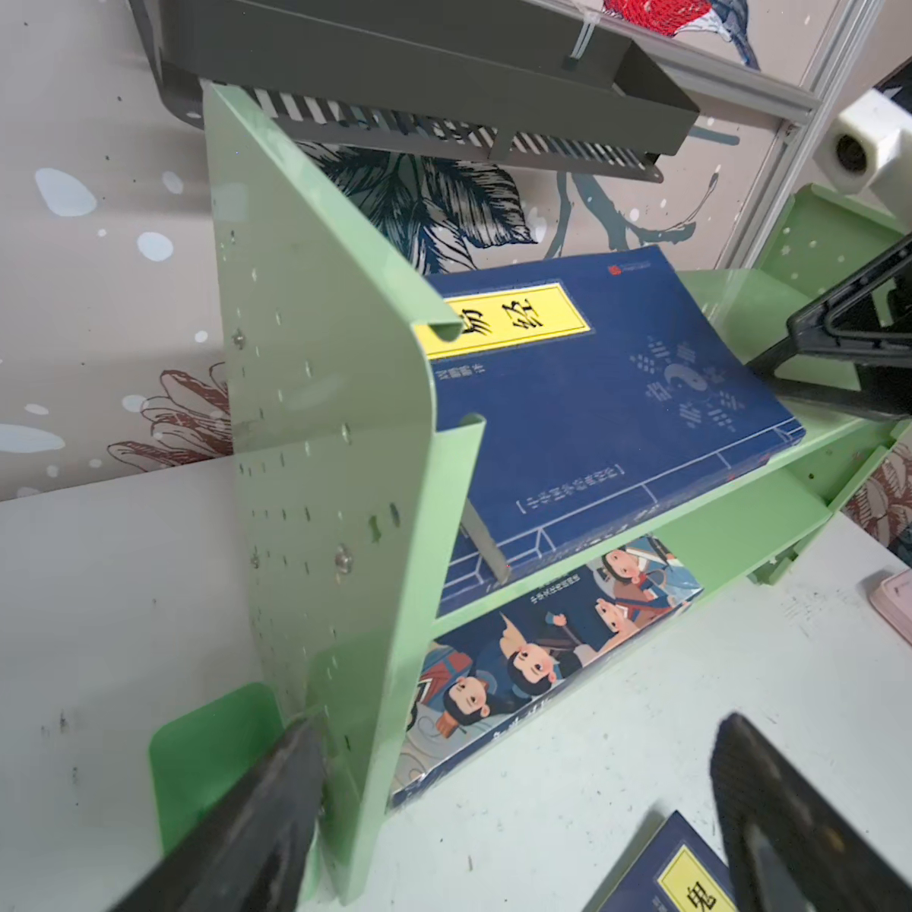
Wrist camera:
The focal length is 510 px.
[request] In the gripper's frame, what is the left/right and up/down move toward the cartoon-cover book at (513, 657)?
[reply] 3 mm right / 138 mm down
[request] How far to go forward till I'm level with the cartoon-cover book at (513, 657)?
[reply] 144 mm
